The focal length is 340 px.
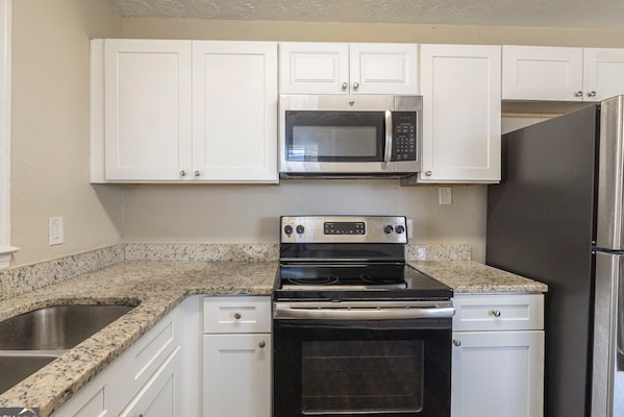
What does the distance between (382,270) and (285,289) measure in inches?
26.8

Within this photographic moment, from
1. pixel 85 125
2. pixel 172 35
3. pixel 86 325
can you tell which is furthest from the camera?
pixel 172 35

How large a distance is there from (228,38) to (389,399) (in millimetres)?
2145

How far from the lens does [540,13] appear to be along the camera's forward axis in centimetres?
199

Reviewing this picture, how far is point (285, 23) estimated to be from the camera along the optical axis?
2090 millimetres

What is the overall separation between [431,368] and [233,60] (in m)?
1.75

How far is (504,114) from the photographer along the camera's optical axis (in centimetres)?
214

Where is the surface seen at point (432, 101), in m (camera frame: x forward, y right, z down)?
(1.82, 0.65, -0.57)

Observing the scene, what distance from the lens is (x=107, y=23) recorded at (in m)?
1.88

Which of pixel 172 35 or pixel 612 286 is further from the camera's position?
pixel 172 35

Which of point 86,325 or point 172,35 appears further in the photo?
point 172,35

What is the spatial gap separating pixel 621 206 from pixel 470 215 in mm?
928

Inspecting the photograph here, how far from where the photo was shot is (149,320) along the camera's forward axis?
1.03 metres

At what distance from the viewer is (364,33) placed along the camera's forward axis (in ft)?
6.96

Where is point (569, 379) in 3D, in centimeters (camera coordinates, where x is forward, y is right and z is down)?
(146, 110, 73)

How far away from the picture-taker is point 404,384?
1456mm

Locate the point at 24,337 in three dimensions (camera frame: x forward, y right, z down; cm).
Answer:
(112, -97, 43)

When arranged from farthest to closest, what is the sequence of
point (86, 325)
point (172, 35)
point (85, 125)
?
point (172, 35) > point (85, 125) > point (86, 325)

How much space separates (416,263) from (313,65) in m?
1.29

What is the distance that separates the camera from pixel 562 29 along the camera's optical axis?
216 centimetres

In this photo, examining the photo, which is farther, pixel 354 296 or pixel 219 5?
pixel 219 5

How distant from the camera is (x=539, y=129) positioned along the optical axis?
1641 mm

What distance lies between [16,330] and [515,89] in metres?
2.44
